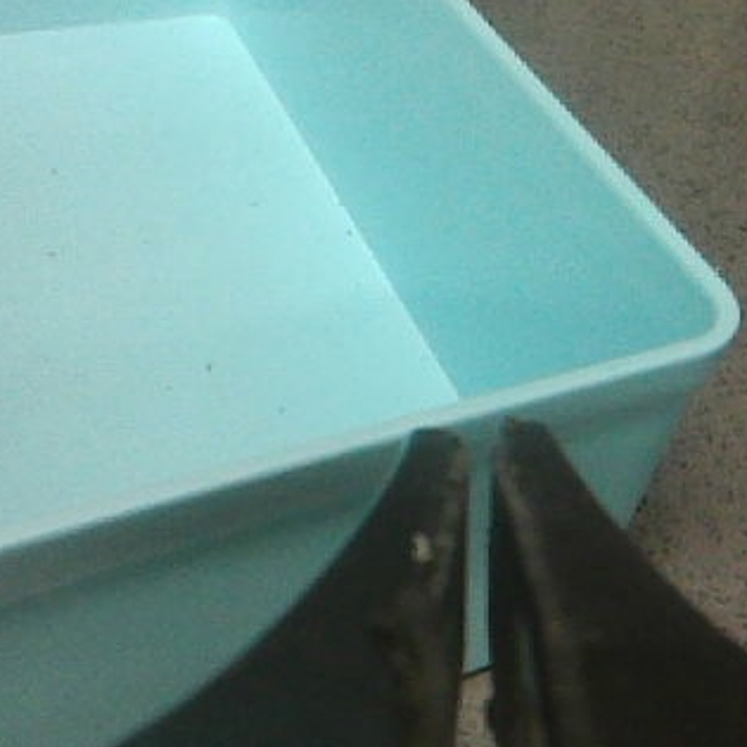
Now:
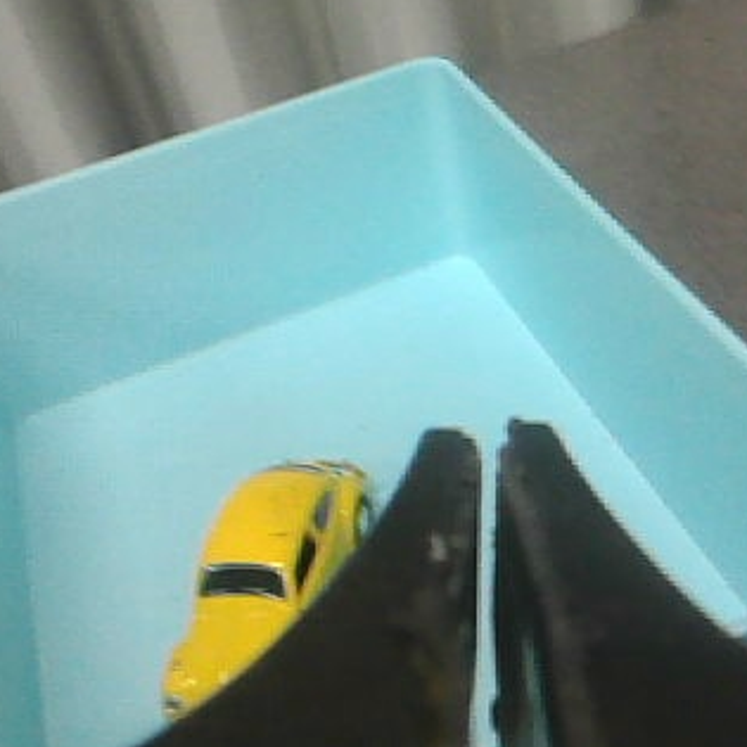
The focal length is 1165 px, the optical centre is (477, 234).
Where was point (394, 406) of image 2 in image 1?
[101, 156]
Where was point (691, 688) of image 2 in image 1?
on the gripper
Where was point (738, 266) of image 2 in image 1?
hidden
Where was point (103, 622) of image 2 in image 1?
out of view
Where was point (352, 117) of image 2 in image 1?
out of view
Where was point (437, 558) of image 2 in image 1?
on the gripper
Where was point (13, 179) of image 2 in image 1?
out of view
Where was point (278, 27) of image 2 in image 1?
out of view
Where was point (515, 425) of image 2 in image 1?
moved
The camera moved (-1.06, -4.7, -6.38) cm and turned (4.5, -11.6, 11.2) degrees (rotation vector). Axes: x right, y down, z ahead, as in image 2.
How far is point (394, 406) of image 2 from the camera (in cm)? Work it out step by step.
Match in image 1: (101, 156)
Lens distortion: small
With the camera's turn undone = (101, 156) rotated by (-4.5, 11.6, -11.2) degrees = (349, 298)
Shift in y = 298 − 406 = -108 px
Pixels from centre = 298 − 234 = 64 px
Depth = (focal length × move down − pixels from centre × move ahead) / shift = (1165 × (-4.7) − 64 × (-6.38)) / (-108) = (-5475.5 − (-408.32)) / (-108) = -5067.18 / (-108) = 46.9 cm
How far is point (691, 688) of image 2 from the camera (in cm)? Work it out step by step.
Match in image 1: it moves with the camera, so can't triangulate
Depth ≈ 6.6 cm
